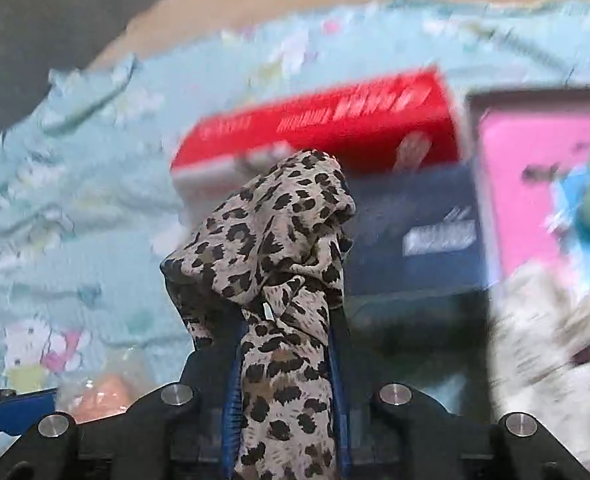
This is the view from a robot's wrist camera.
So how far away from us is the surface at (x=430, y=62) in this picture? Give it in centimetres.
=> It's 39.1 cm away.
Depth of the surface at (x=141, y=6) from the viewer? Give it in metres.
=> The camera is 0.988 m from the surface at (x=141, y=6).
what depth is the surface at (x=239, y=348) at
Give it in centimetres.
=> It's about 9.6 cm away.
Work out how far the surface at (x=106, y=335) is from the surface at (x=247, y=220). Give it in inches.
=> ~8.4 in
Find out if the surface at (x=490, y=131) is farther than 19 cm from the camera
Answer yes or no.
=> Yes
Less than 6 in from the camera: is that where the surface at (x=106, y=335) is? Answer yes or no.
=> No
